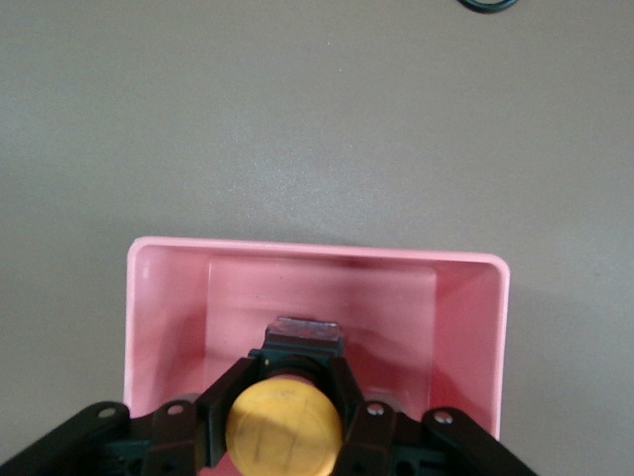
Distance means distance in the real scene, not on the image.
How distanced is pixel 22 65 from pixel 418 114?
0.23 metres

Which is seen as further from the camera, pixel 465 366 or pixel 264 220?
pixel 264 220

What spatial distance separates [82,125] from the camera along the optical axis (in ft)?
0.71

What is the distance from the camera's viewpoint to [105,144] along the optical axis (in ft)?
0.71

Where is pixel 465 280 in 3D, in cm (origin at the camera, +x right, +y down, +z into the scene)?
(6.5, 1.8, 17.0)

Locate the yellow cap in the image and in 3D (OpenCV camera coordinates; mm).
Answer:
(284, 427), at (-11, 59, 120)

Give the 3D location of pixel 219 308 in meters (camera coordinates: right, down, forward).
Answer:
(-0.055, 0.038, 0.210)

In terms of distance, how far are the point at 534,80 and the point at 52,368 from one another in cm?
31.4

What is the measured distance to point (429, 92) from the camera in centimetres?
20.8

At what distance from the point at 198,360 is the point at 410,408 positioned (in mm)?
117

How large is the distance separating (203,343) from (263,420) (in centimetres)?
9.8

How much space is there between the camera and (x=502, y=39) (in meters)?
0.21

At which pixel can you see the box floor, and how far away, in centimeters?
(396, 298), 20.6 centimeters

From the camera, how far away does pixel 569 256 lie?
20.4 centimetres

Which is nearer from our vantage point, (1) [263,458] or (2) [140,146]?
(1) [263,458]

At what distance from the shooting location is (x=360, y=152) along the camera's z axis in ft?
0.69

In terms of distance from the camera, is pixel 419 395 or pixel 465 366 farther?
pixel 419 395

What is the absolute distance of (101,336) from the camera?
21.7 cm

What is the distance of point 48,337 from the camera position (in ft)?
0.72
